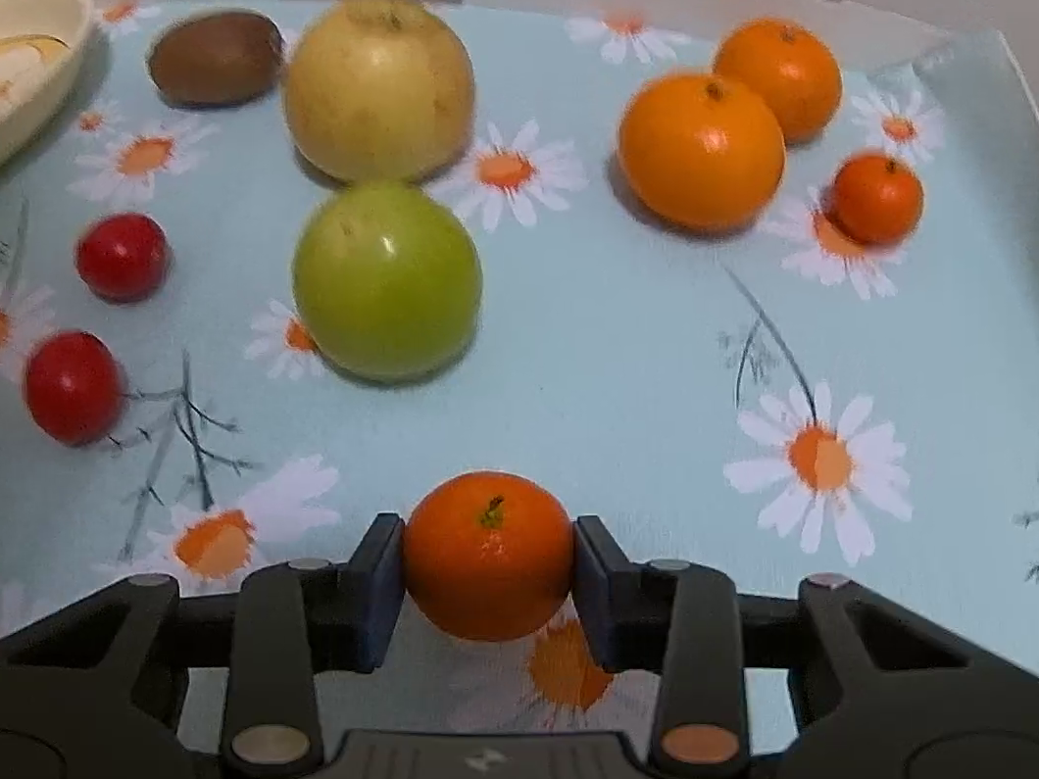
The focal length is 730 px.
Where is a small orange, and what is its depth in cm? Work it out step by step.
Position in the image: (485, 546)
Opposite edges: (488, 471), (488, 640)
Span in the image = 640 - 471 = 169 px
Physical span: about 3.1 cm
Distance = focal length * physical span / span in the image = 730 * 3.1 / 169 = 13.4 cm
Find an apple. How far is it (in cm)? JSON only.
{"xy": [376, 95], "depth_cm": 23.0}
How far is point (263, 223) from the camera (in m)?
0.257
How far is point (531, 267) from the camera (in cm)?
24.5
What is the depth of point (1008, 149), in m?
0.254
